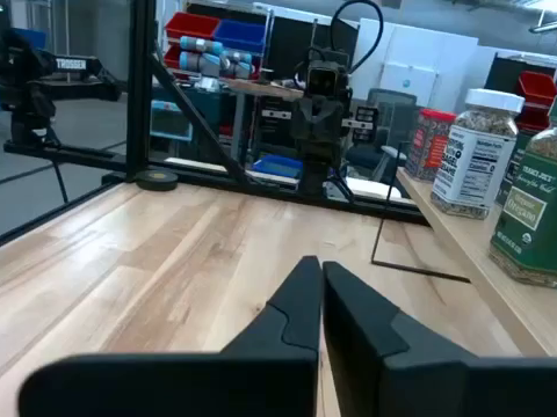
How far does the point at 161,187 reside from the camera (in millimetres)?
709

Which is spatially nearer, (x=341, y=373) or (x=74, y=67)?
(x=341, y=373)

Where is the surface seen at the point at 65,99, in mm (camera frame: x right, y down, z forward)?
(-473, -243, 840)

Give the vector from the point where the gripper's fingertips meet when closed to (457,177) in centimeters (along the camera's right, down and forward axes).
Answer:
(14.2, -4.6, 21.2)

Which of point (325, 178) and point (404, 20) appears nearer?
point (325, 178)

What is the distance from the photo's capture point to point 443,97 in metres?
4.671

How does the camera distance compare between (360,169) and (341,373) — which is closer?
(341,373)

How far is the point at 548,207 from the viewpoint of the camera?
203 millimetres

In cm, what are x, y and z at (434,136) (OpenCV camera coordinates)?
(17.9, -8.3, 42.7)

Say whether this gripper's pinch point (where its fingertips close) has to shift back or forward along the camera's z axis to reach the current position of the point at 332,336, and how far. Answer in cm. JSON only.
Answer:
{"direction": "back", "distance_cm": 2.1}

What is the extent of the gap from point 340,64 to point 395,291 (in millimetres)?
369

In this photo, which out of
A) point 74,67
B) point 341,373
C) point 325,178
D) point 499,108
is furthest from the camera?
point 74,67

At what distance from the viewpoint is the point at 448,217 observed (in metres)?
0.326

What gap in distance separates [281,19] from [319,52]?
4213 mm

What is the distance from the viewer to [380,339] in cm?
6.2

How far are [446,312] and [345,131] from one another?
0.299m

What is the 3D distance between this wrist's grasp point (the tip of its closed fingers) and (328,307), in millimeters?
22

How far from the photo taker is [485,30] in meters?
4.721

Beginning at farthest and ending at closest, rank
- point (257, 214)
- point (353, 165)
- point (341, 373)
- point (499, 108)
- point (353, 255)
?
1. point (353, 165)
2. point (257, 214)
3. point (353, 255)
4. point (499, 108)
5. point (341, 373)

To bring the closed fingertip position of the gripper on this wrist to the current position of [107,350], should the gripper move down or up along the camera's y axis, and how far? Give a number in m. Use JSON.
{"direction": "down", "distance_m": 0.101}

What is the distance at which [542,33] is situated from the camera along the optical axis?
4727 millimetres

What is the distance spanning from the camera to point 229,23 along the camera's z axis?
14.044 ft

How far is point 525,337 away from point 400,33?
508.7 cm

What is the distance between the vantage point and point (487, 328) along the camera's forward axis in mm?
435

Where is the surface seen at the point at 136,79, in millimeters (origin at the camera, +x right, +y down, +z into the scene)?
(-267, -243, 712)

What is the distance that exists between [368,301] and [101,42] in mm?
5631

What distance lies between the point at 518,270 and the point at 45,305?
0.396 m
